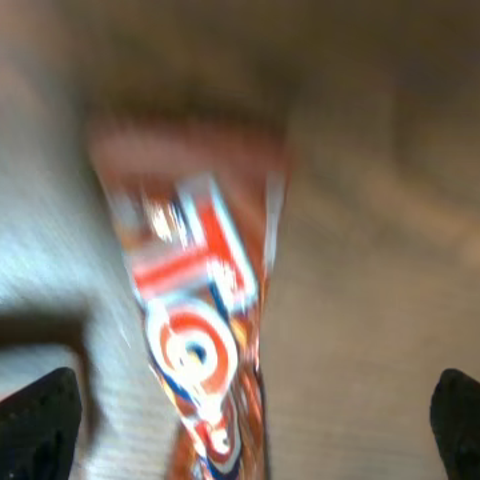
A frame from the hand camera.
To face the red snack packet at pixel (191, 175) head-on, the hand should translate 1.7 centimetres left and 3.4 centimetres up.
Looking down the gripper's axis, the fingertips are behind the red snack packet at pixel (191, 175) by 4.9 centimetres.
